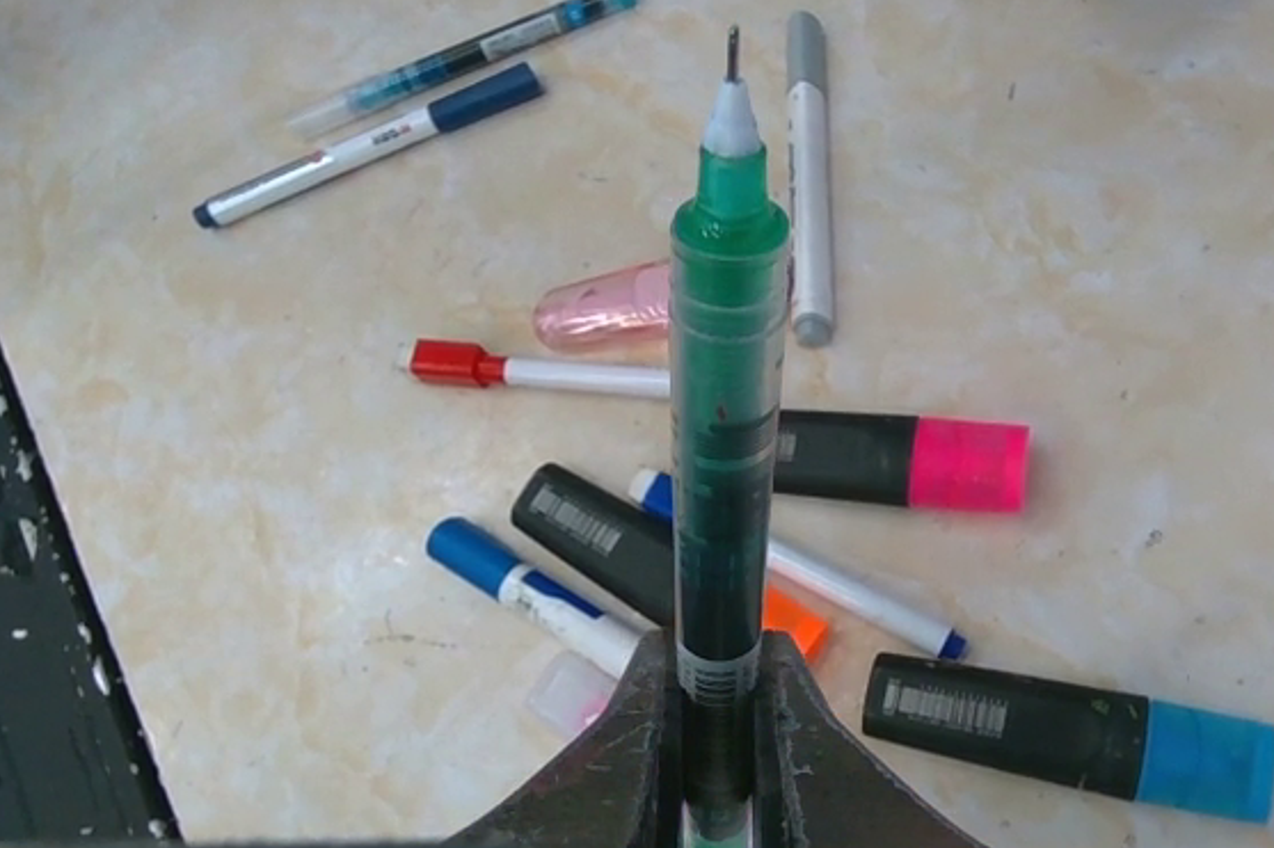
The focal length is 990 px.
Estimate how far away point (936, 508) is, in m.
0.296
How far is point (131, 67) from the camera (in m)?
0.411
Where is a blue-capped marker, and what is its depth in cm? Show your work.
Location: (1108, 741)
Edges: (1063, 782), (1081, 686)
Size in the image = √((1081 − 1063)² + (782 − 686)²) = 98 px
Real size ≈ 2.6 cm
Distance from the camera = focal length × real size ÷ size in the image = 990 × 2.6 ÷ 98 = 26.3 cm
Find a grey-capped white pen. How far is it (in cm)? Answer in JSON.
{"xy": [813, 307], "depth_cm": 30.9}
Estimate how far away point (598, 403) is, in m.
0.327
